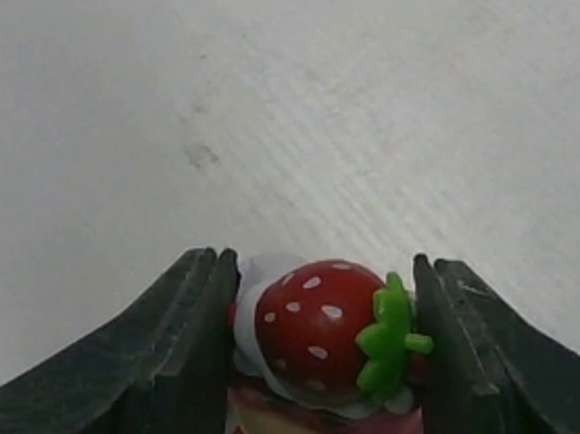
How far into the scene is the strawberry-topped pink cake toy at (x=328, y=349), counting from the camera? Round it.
~11 cm
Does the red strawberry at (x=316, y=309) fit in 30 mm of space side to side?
yes
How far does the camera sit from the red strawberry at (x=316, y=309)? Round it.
~12 cm
